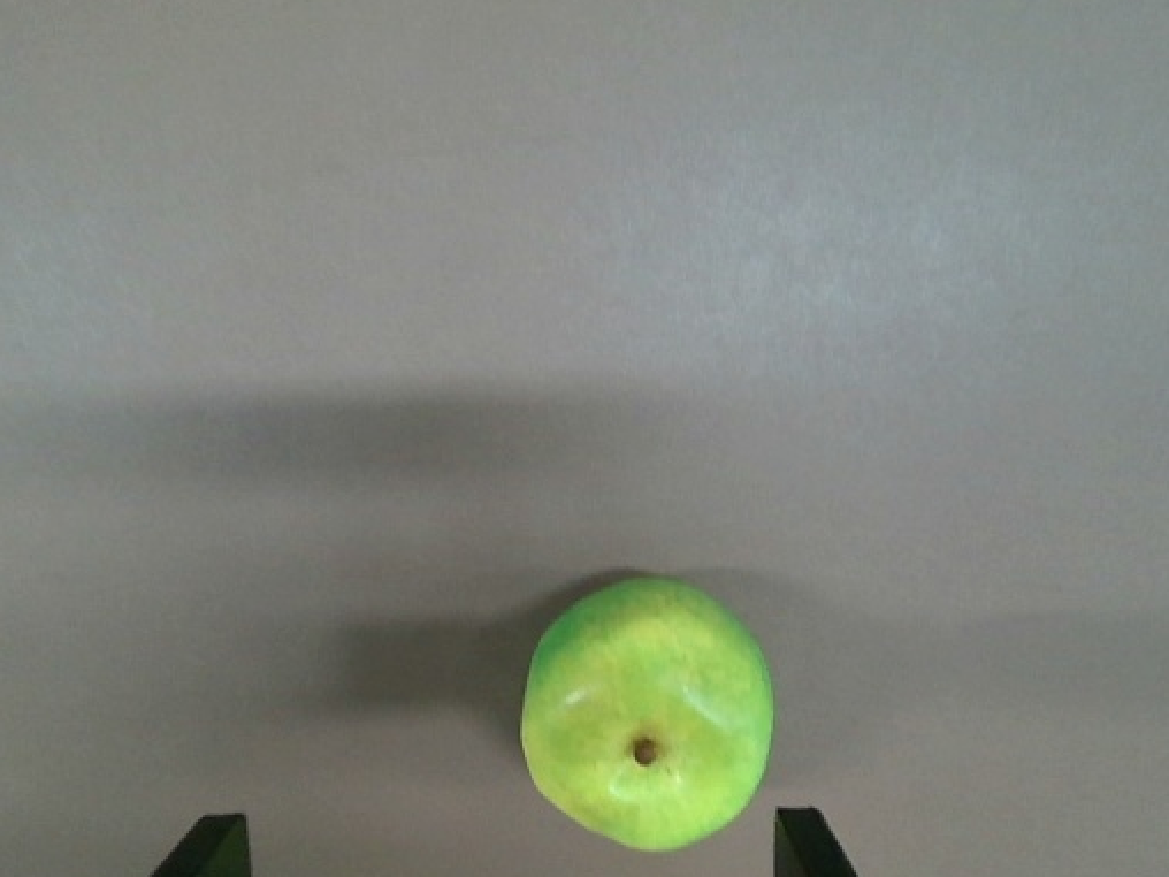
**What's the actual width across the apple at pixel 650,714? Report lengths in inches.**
2.9 in

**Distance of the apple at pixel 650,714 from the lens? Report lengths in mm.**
251 mm

